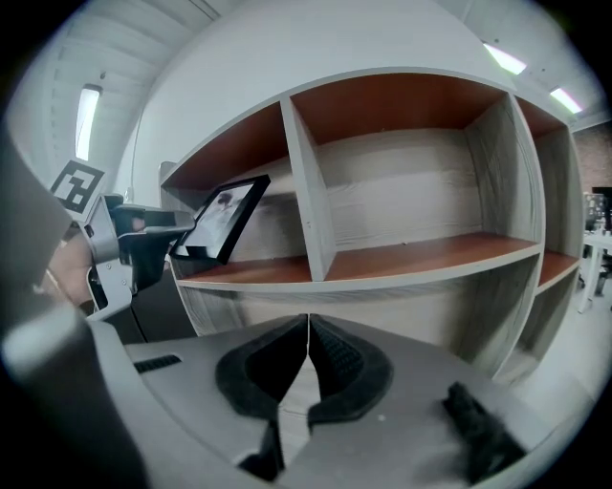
What depth would a depth sensor at the camera report for the spot at (399,164)?
Answer:
The z-distance from the camera to the spot at (399,164) is 8.1 inches.
What depth would a depth sensor at the camera report for the spot at (177,234)?
Answer:
The z-distance from the camera to the spot at (177,234) is 5.9 inches.
What depth would a depth sensor at the camera report for the spot at (396,134)?
Answer:
The z-distance from the camera to the spot at (396,134) is 7.7 inches.
What depth would a depth sensor at the camera report for the spot at (257,283)?
Answer:
The z-distance from the camera to the spot at (257,283) is 6.4 inches.
What depth would a depth sensor at the camera report for the spot at (216,148)?
Answer:
The z-distance from the camera to the spot at (216,148) is 6.9 inches.
What depth would a depth sensor at the camera report for the spot at (341,296)?
Answer:
The z-distance from the camera to the spot at (341,296) is 10.8 inches.
distance camera the spot at (321,264)
Answer:
Along the camera's viewing axis, the spot at (321,264) is 5.5 inches out.
how far apart the spot at (396,134) and the spot at (216,148)
Answer:
The distance from the spot at (396,134) to the spot at (216,148) is 11.8 inches.
